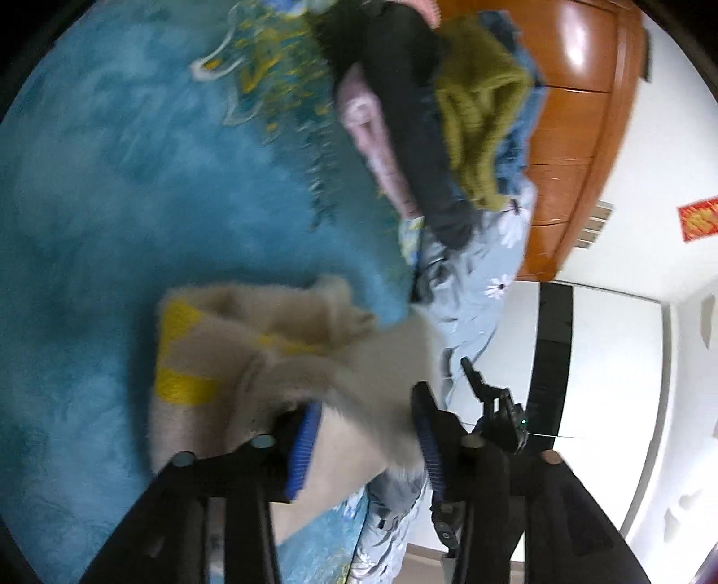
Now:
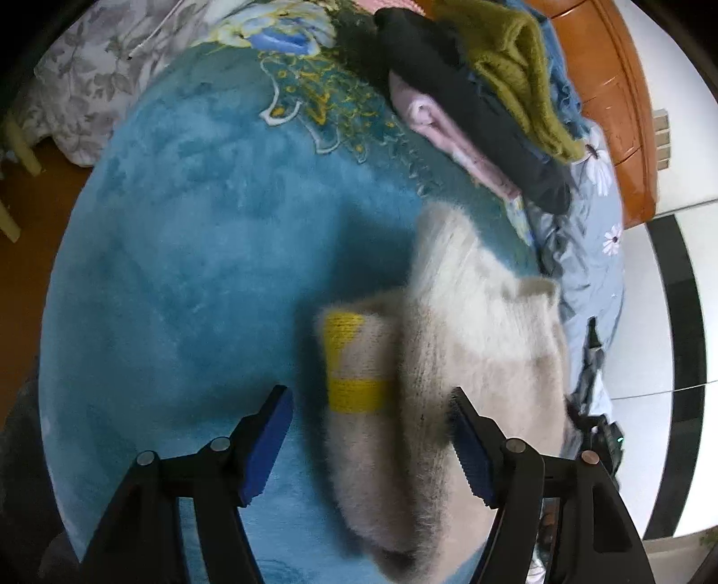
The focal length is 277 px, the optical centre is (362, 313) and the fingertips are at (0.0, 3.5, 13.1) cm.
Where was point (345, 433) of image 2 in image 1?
[164, 421]
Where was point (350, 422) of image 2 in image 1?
[170, 412]
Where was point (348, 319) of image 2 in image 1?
[186, 313]
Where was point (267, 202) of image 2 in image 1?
[151, 164]
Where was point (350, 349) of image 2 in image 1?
[182, 344]
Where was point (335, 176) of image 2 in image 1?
[231, 151]
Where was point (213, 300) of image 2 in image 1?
[70, 259]
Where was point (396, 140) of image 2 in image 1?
[315, 129]
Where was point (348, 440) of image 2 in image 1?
[166, 428]
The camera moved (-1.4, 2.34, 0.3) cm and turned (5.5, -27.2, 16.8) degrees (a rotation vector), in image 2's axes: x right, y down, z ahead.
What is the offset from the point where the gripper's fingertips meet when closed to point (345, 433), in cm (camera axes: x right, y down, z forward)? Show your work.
Same point in image 1: (164, 421)
Lens distortion: too large to triangulate
Estimated depth ≈ 12.3 cm
Right of the camera ≈ -0.8 cm
Down from the camera ≈ 5.7 cm
Offset = (right, down, depth) - fingertips = (-0.8, 5.7, 12.3) - (0.0, 3.5, 13.1) = (-0.8, 2.2, -0.8) cm
Would closing now pinch that exact spot? no
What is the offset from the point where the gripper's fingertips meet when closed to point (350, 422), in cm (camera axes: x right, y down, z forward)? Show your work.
Same point in image 1: (170, 412)
Lens distortion: too large to triangulate
Estimated depth ≈ 12.3 cm
Right of the camera ≈ -0.6 cm
Down from the camera ≈ 5.1 cm
Offset = (right, down, depth) - fingertips = (-0.6, 5.1, 12.3) - (0.0, 3.5, 13.1) = (-0.6, 1.6, -0.8) cm
Would closing now pinch that exact spot? maybe
